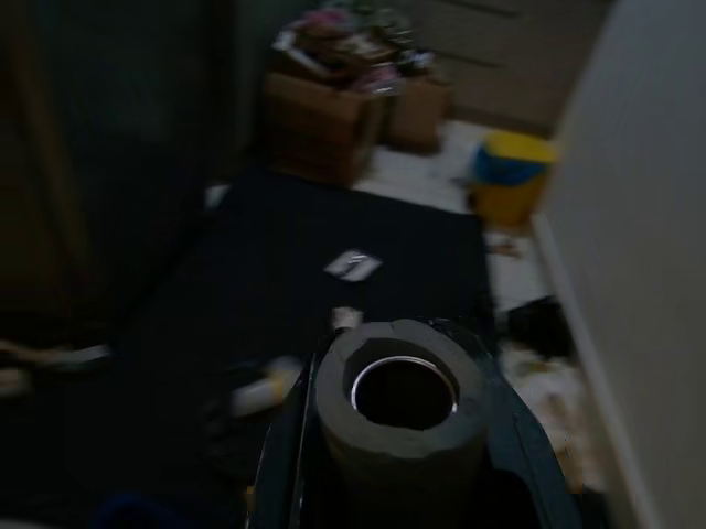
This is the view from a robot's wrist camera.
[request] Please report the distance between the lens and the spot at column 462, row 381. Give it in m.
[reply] 0.069 metres.
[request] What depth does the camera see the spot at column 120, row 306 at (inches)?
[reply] 38.1 inches.
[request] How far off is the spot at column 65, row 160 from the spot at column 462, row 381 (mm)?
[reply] 856 millimetres.
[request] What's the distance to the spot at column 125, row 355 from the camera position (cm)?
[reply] 92.3 centimetres.
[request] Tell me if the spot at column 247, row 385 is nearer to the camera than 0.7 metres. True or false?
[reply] False.
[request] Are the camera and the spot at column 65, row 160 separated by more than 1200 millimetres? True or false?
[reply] False.
